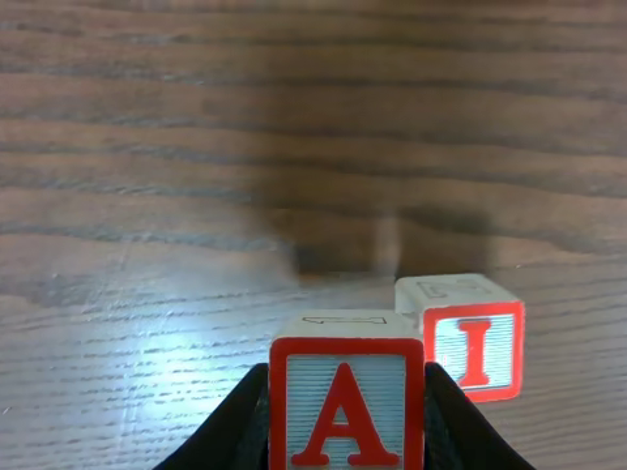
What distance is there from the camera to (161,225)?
0.14 metres

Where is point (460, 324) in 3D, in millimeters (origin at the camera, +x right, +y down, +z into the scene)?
(40, 25, 114)

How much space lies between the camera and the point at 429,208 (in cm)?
13.8

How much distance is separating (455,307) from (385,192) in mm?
43

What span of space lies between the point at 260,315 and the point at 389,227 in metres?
0.05

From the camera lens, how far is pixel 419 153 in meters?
0.14

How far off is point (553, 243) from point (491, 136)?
0.04m

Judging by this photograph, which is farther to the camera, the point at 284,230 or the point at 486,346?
the point at 284,230

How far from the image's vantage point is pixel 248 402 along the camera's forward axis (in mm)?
74

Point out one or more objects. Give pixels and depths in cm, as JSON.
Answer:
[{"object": "block", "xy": [345, 391], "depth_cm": 7.9}]

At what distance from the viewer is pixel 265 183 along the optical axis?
134 mm

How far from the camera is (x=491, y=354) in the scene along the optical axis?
11.5 centimetres

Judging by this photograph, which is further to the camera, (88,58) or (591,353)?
(591,353)

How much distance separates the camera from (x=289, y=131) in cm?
13.2

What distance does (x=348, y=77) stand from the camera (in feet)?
0.43

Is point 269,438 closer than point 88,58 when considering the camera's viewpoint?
Yes

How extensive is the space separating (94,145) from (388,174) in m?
0.09

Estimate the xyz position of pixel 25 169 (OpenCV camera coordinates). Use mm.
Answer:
(-85, -20, 130)
